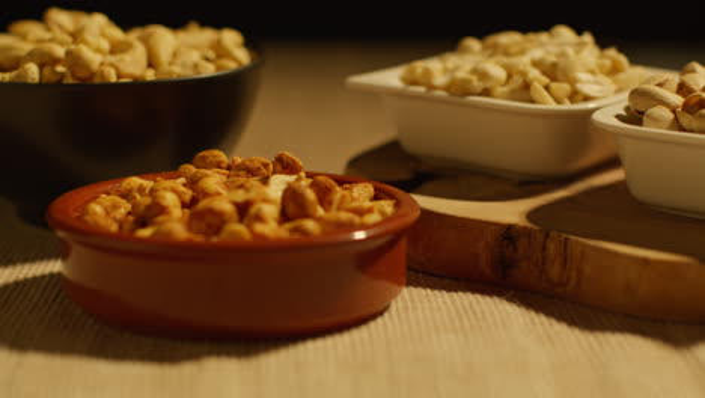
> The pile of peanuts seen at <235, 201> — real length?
9.9 centimeters
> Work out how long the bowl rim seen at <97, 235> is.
11.9 centimeters
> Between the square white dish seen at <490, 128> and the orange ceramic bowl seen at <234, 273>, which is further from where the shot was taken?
The square white dish
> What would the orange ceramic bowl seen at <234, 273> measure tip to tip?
10.6 centimeters
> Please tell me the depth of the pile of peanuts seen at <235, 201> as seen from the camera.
51.5 centimeters
